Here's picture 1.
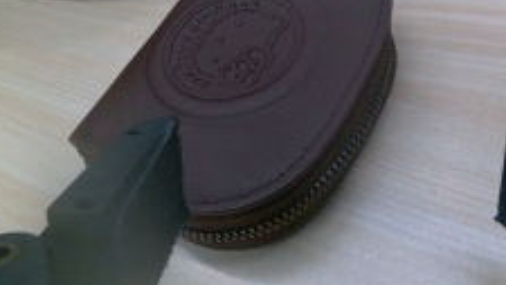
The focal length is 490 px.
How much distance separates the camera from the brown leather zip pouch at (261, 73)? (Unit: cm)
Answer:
15.2 centimeters
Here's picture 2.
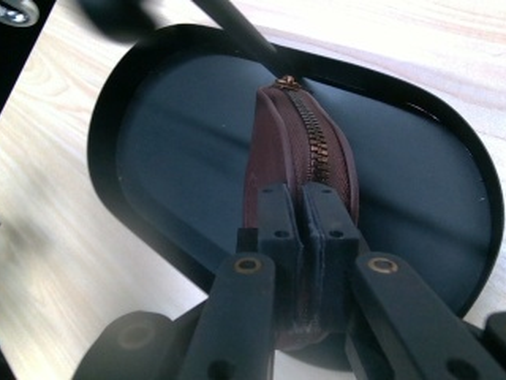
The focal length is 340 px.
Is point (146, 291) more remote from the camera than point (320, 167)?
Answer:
Yes
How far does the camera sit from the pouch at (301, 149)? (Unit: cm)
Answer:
12.6 centimeters
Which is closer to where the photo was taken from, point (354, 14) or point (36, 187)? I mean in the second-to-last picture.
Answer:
Point (354, 14)
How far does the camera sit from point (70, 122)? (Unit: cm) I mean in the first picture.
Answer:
20.6 centimeters
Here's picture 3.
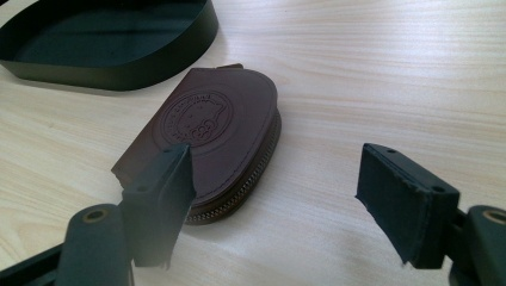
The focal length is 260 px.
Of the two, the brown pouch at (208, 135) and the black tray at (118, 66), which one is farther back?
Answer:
The black tray
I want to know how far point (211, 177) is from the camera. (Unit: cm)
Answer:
13.9 centimeters
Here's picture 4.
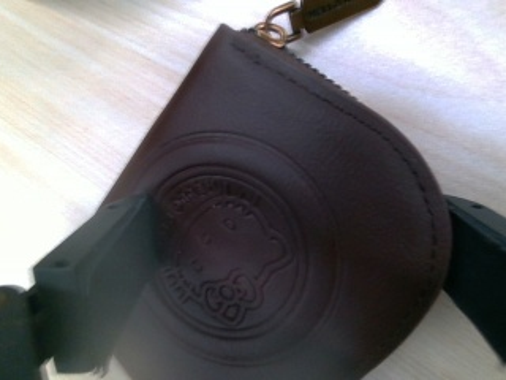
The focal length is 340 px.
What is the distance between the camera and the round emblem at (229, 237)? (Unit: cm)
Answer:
9.0 centimeters
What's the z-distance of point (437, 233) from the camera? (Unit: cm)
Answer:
7.4 centimeters
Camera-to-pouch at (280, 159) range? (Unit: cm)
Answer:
8.1 centimeters
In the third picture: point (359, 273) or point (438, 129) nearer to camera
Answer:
Point (359, 273)
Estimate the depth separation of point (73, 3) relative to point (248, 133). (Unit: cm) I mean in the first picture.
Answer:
10.7 centimeters
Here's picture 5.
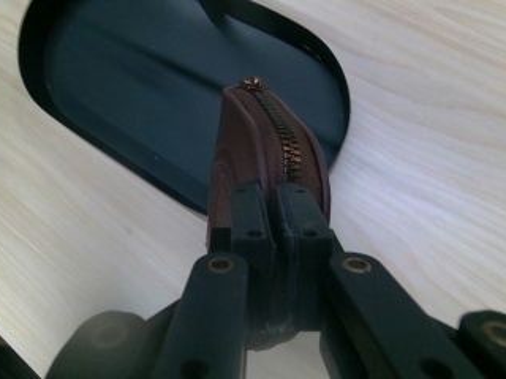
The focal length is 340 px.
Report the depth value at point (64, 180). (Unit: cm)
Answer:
30.0 centimeters
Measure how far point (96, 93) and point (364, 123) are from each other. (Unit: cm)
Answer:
23.1 centimeters
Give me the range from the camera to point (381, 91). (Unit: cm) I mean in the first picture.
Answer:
15.4 centimeters
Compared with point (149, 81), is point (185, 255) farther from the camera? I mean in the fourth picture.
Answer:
No
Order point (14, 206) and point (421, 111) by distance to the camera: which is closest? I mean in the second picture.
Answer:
Point (421, 111)
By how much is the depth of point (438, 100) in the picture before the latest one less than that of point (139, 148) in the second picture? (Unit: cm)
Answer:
19.9 centimeters
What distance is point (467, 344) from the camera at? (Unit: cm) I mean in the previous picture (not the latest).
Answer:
10.3 centimeters
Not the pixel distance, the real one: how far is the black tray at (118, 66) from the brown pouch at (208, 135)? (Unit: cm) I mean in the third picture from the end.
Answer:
12.3 centimeters
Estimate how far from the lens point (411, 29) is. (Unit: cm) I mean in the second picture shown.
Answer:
19.7 centimeters
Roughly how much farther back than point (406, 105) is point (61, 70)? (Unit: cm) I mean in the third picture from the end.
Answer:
7.9 centimeters
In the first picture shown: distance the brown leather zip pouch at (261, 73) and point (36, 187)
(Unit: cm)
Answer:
10.1 centimeters
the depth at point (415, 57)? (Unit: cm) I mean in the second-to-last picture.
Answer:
9.2 centimeters
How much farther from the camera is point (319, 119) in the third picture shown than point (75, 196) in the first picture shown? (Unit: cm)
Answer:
10.6 centimeters
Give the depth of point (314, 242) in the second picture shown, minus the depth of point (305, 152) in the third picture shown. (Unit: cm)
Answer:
-8.5 centimeters
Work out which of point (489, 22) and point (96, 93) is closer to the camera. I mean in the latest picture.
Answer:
Point (489, 22)
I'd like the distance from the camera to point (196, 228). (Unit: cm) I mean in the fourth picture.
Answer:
9.2 centimeters
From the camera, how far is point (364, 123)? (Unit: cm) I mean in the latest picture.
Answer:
25.5 centimeters
